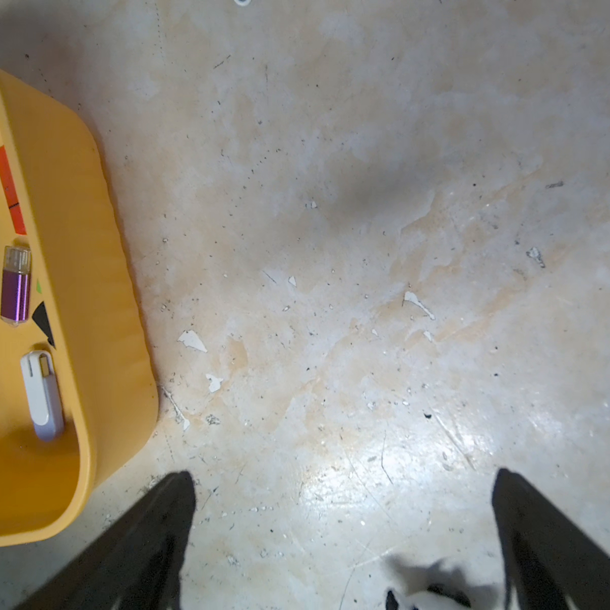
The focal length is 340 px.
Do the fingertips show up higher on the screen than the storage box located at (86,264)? nope
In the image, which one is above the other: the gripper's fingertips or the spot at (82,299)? the spot at (82,299)
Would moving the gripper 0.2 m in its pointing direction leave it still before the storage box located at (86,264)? nope
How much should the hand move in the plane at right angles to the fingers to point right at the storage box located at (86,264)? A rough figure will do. left: 0.13 m, then up: 0.02 m
